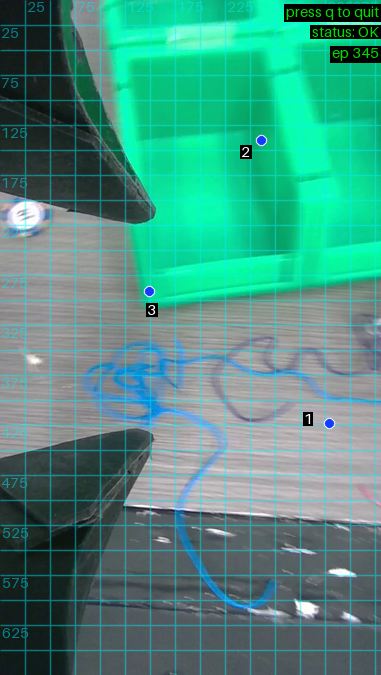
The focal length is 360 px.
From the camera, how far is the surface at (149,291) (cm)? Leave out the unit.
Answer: 25.3
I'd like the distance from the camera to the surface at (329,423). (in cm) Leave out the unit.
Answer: 27.5
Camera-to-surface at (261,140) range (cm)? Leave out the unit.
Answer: 29.1
